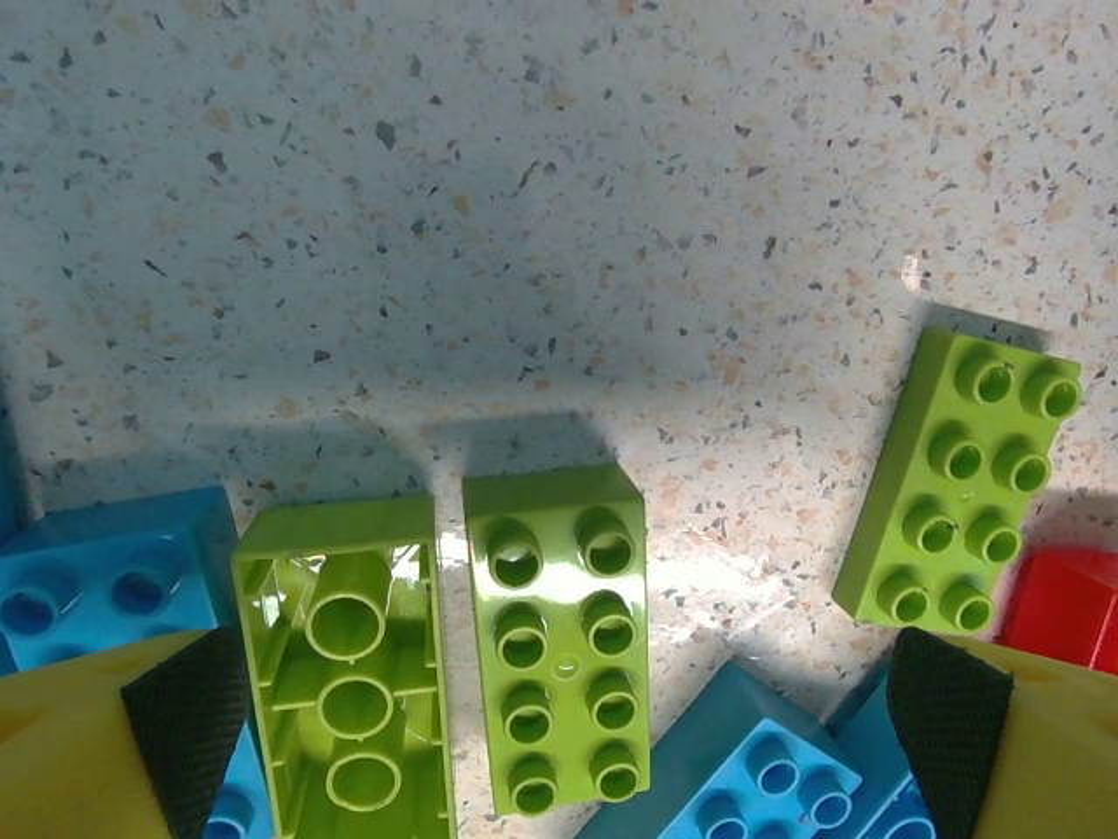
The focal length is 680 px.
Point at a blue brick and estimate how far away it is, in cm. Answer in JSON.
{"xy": [746, 764], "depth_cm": 13.8}
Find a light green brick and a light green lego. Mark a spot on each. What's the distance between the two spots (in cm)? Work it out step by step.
Light green brick: pixel (336, 581), depth ≈ 11.4 cm
Light green lego: pixel (984, 406), depth ≈ 13.1 cm
Gap across the image ≈ 12.4 cm
Depth gap = 13.1 − 11.4 = 1.7 cm
Distance = √(gap across the image² + depth gap²) = √(12.4² + 1.7²) = 12.5 cm
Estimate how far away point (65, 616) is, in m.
0.11
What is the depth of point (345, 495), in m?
0.13
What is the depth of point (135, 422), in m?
0.12
